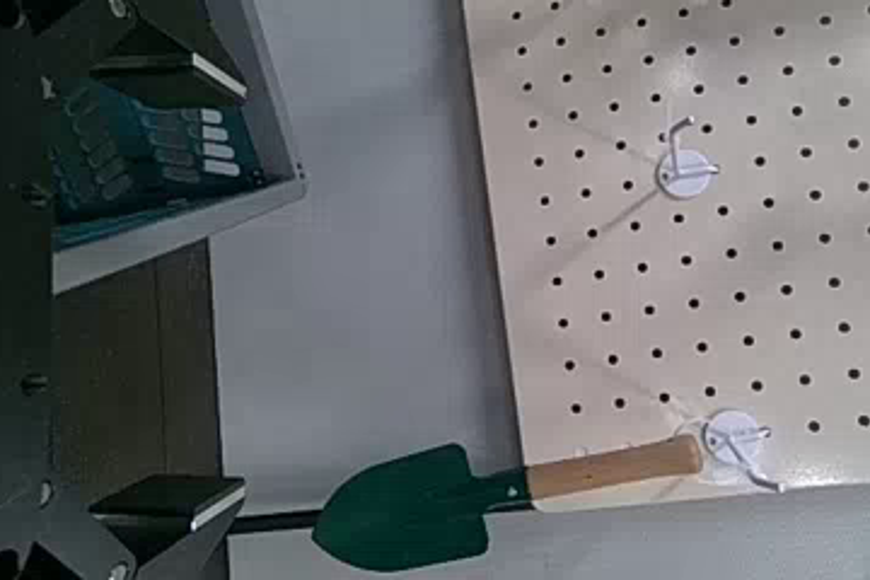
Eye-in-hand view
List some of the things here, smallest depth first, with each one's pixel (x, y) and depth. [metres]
1. white hook: [735, 438]; 0.328 m
2. white hook: [685, 172]; 0.350 m

